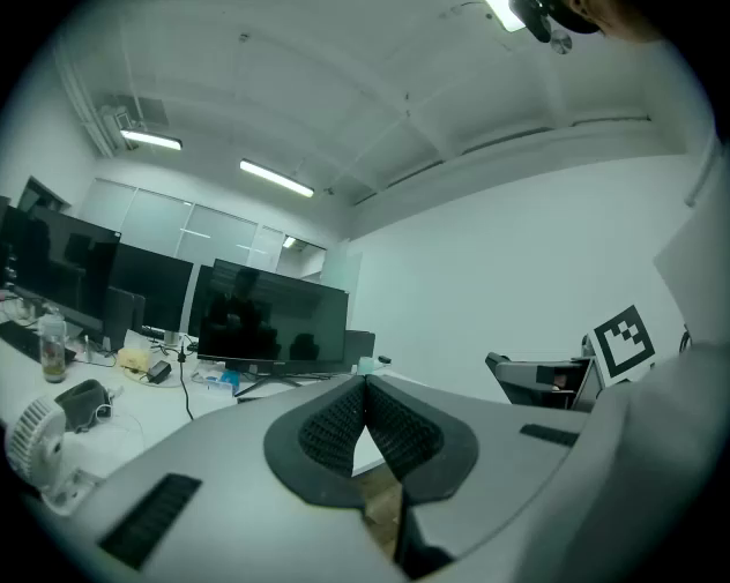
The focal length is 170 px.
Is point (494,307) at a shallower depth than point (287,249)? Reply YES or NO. YES.
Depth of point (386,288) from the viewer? 2.60 m from the camera.
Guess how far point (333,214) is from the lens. Roughly 4.17 m.
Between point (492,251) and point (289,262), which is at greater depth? Point (289,262).
